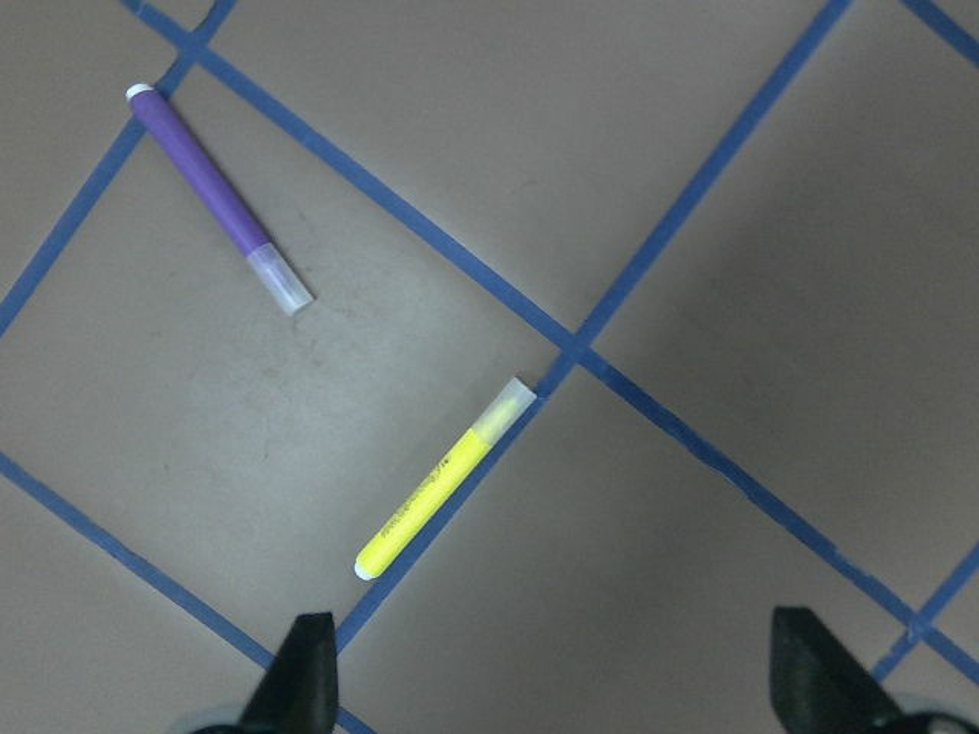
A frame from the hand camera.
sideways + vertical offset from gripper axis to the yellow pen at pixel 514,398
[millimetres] 3 millimetres to the left, 25 millimetres up
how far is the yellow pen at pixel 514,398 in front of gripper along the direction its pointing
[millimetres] 176 millimetres
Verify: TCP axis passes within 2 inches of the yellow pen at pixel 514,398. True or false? true
